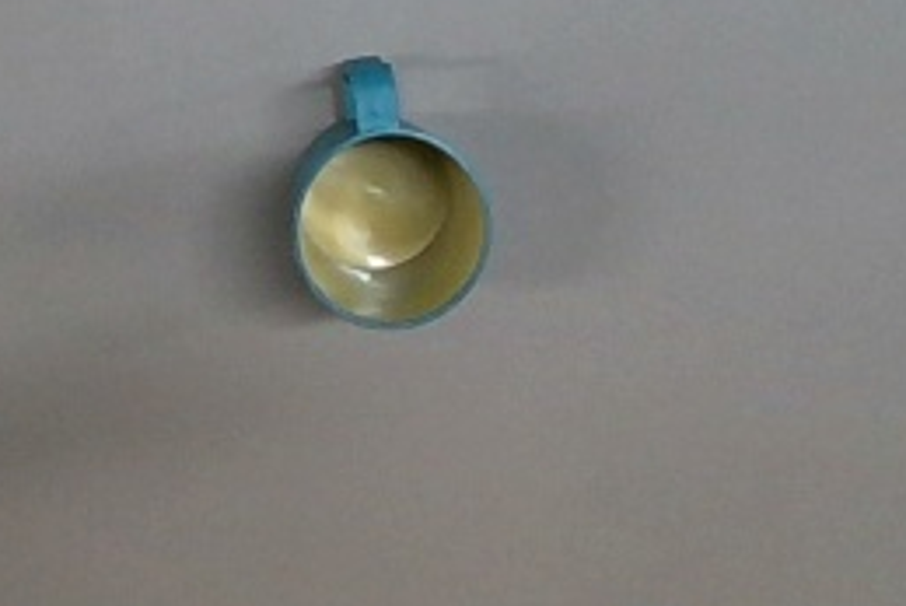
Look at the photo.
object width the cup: 0.086 meters
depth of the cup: 0.636 meters
